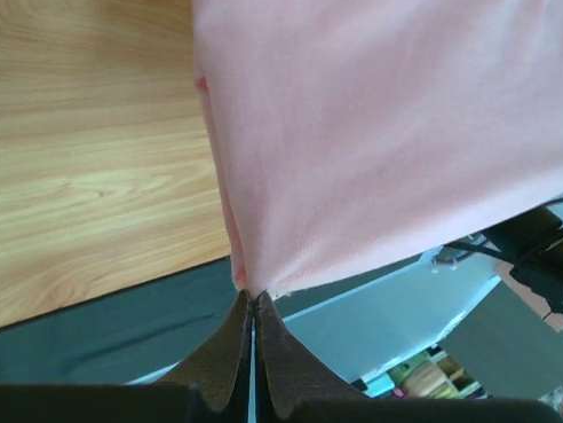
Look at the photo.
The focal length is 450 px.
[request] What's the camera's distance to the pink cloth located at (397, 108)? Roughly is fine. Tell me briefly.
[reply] Looks like 19 cm.
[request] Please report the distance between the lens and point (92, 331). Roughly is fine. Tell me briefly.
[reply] Roughly 27 cm from the viewpoint.
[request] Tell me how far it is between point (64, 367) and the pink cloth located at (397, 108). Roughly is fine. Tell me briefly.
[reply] 26 cm
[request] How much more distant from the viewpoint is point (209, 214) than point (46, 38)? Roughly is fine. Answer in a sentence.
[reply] It's 11 cm farther away.
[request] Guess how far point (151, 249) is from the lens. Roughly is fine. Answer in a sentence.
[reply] That's 25 cm.
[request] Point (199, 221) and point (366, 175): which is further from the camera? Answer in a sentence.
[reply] It's point (199, 221).
